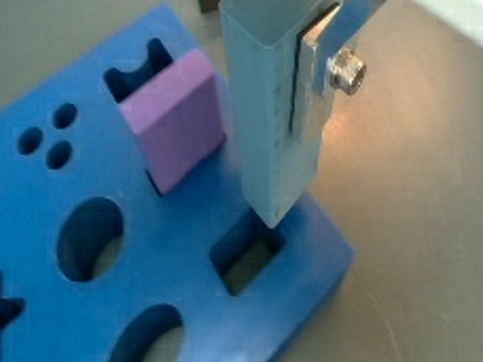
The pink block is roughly 50 mm across.
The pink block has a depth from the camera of 191 mm.
